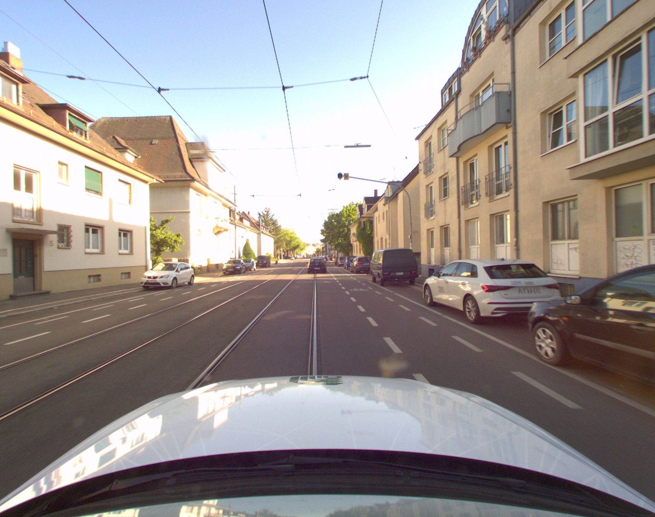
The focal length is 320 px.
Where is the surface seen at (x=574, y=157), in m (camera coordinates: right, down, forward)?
(6.51, -2.66, 8.83)

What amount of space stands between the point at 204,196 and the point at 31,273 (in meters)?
21.3

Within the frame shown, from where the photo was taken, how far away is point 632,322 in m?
3.47

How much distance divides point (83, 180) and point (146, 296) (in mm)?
7039

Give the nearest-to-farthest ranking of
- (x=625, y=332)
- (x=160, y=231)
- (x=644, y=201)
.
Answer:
1. (x=625, y=332)
2. (x=644, y=201)
3. (x=160, y=231)

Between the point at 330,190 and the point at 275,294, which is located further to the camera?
the point at 330,190

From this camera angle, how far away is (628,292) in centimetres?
365

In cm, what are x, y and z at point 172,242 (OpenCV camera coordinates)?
(-1204, -120, 2422)

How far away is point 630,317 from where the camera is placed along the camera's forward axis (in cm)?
351

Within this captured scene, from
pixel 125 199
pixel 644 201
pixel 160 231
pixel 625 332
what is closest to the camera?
pixel 625 332

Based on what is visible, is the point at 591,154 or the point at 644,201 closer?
the point at 644,201

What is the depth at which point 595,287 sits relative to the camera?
4.05 m

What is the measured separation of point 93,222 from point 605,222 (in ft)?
66.2

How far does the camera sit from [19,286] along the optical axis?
1197cm

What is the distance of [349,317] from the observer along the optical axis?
8121 mm

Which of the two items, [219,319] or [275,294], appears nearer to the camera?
[219,319]

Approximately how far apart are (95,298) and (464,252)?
16.3m

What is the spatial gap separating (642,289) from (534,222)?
26.1ft

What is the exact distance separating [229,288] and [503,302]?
1257cm

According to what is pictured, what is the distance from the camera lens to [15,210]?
38.5ft

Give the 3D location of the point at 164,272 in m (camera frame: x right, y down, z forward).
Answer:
(-8.68, 0.73, 16.55)

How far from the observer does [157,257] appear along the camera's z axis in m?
24.6

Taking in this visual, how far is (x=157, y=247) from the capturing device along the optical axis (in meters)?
23.9
